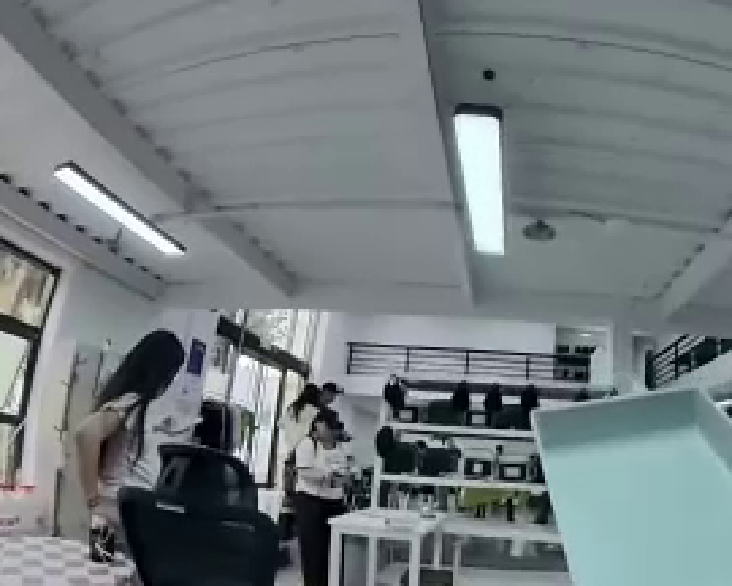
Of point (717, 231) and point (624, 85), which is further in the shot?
point (717, 231)

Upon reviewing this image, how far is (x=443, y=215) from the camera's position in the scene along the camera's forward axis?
274.9 centimetres

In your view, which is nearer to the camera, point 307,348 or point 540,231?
point 540,231

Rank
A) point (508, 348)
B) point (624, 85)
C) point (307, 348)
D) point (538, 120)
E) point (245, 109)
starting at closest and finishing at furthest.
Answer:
point (624, 85)
point (538, 120)
point (245, 109)
point (508, 348)
point (307, 348)

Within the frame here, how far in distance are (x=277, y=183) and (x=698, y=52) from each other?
8.211 ft

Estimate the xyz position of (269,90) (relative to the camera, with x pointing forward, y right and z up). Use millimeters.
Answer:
(2212, -529, 1020)

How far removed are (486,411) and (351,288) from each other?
1900 mm

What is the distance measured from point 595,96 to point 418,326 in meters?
4.109

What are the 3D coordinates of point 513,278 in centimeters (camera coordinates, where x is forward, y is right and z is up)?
(360.0, 129.7, 17.1)

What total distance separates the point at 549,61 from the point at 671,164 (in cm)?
93.6

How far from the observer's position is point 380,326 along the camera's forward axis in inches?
225.74

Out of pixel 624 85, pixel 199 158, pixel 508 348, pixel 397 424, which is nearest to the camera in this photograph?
pixel 624 85

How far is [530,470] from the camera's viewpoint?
2826 millimetres

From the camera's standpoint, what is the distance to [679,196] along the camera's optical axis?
6.731ft

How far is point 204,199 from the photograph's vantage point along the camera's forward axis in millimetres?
3264

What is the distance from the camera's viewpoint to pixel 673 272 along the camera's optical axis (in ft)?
9.204

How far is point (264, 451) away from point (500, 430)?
14.253 ft

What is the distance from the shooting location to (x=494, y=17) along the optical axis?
5.102 ft

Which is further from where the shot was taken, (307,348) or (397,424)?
(307,348)

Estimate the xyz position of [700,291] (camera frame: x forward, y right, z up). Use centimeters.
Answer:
(285.1, 288.8, 16.9)

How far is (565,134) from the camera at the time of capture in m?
1.976

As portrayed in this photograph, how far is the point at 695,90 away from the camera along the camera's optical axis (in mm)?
1439

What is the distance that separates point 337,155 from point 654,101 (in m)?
1.749
